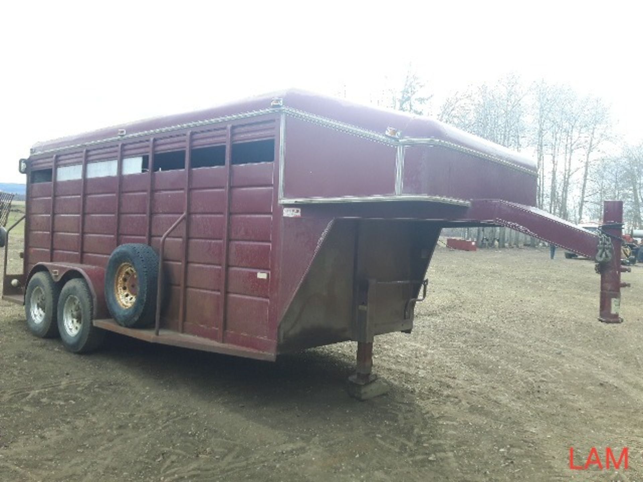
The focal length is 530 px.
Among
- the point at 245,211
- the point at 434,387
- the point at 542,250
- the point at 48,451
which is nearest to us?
the point at 48,451

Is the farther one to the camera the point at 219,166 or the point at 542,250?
the point at 542,250

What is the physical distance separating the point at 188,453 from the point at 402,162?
262cm

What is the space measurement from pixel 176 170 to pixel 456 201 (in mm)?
2768

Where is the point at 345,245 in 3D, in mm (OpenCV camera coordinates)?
(211, 40, 4746)

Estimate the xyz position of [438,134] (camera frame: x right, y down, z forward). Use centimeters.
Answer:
(89, -81, 405)

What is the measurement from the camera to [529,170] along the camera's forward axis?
489 centimetres

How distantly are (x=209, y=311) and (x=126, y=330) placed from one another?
0.98m

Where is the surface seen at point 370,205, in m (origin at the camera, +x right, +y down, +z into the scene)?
(0.39, -0.28, 4.16)

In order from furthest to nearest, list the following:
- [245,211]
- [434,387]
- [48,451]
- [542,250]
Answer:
[542,250]
[434,387]
[245,211]
[48,451]

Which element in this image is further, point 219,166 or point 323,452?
point 219,166

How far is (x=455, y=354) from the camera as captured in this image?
7004 millimetres

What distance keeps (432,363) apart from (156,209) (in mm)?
3688

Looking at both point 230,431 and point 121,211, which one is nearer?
point 230,431

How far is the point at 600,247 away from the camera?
3.54 meters

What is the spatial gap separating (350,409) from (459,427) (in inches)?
37.2

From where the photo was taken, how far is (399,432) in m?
4.31

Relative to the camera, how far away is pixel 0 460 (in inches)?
141

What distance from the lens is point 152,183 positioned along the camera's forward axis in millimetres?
5488

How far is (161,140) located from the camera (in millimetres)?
5430

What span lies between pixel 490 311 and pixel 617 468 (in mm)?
6469

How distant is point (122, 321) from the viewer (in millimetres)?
5250

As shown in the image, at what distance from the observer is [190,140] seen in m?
5.10
